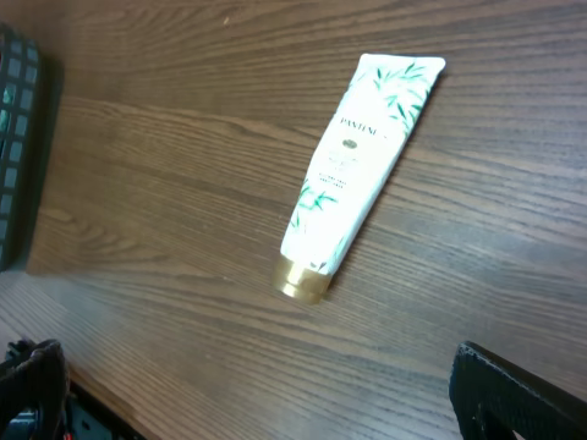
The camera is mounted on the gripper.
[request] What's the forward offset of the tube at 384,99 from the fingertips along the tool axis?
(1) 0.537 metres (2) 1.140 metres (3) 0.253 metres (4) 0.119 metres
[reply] (3)
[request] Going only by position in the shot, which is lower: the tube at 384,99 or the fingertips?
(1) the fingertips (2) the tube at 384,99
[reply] (1)
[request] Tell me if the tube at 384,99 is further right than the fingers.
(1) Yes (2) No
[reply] (1)
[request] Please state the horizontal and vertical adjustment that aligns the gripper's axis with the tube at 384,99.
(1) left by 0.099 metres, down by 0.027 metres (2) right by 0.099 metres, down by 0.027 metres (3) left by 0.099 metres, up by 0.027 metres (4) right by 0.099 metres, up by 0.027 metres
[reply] (4)
